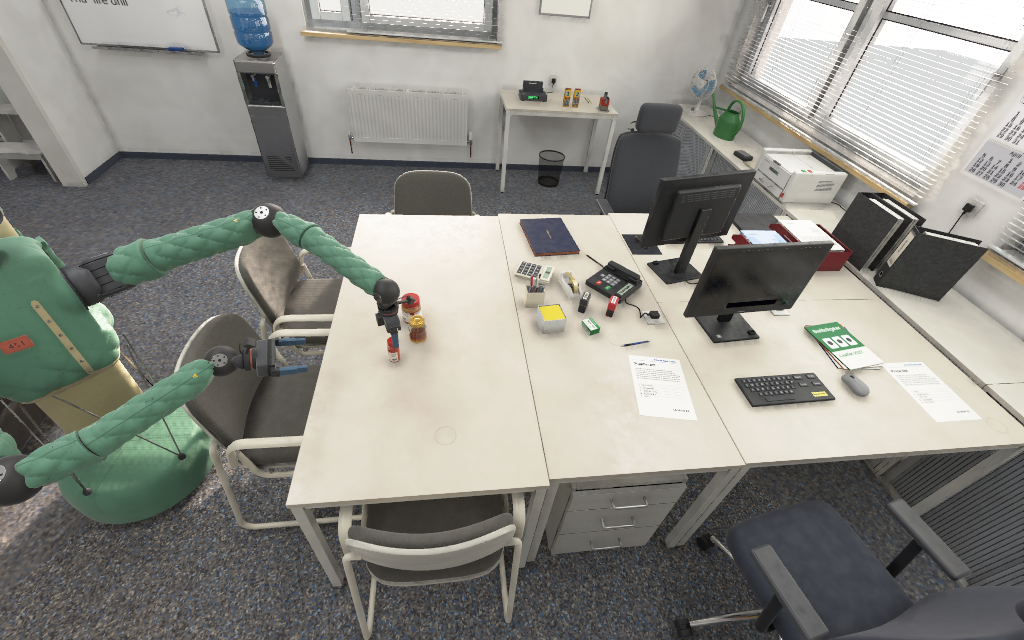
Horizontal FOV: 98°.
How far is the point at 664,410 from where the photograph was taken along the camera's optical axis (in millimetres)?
1618

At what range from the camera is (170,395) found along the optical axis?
1.174 metres

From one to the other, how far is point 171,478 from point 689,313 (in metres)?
2.242

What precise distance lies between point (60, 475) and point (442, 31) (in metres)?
4.079

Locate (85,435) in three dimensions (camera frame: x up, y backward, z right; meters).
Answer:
(-0.284, -1.095, -1.050)

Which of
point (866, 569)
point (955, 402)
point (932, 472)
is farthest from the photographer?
point (932, 472)

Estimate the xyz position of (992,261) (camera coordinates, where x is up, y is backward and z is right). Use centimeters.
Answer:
(28.1, -213.5, 230.6)

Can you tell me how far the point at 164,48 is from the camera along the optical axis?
3.652 meters

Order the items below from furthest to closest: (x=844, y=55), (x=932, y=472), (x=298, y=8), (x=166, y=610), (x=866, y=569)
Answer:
(x=298, y=8)
(x=844, y=55)
(x=932, y=472)
(x=166, y=610)
(x=866, y=569)

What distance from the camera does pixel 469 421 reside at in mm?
1513

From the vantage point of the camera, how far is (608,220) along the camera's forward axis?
2622 millimetres

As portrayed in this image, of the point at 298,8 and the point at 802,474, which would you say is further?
the point at 298,8

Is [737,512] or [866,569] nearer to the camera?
[866,569]

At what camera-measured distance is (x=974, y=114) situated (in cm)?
222.6

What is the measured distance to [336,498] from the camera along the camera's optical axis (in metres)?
1.283

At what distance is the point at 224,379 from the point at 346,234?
7.157 feet

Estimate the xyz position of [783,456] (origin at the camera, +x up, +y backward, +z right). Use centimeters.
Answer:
(-46.5, -151.7, 92.6)

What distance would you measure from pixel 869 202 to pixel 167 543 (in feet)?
11.985

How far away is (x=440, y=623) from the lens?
1687 mm

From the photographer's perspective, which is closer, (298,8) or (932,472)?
(932,472)

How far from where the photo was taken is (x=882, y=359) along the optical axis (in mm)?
1925

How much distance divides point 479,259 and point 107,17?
12.625 ft

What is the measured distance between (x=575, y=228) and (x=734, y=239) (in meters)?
0.866
